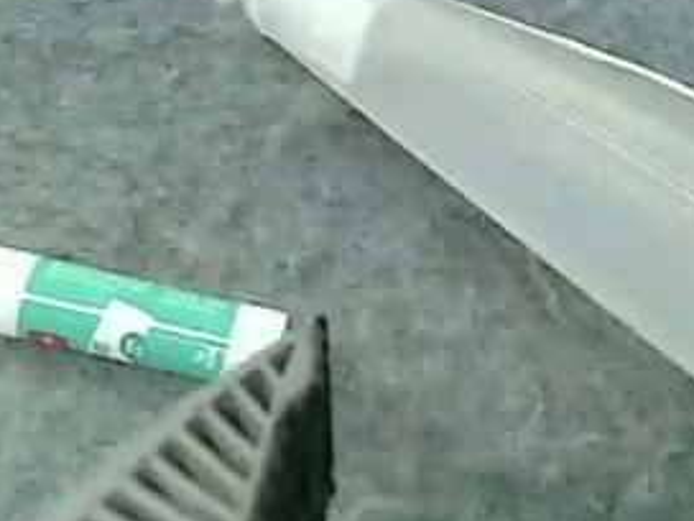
What's the extra depth of the spot at pixel (144,105) beyond the glue stick located at (103,310) in meters? Just the number.
0.053
What distance is the spot at pixel (241,343) from the camera at in meters? Just the number.
0.281
How far does the spot at pixel (593,366) lie from the point of view of this shot in meters? Just the number.
0.306
Compute the depth of the spot at pixel (271,185) in camera coordinates. Use meters. Just the number.
0.328
How far is the spot at pixel (77,241) from where the picture was taken in meters? Just the number.
0.311
how far away is the spot at pixel (498,346) from the camera in this shot
Use meters. Just the number.
0.307
So how far away from us is the spot at pixel (205,131) in this picture in meters? Just the number.
0.336
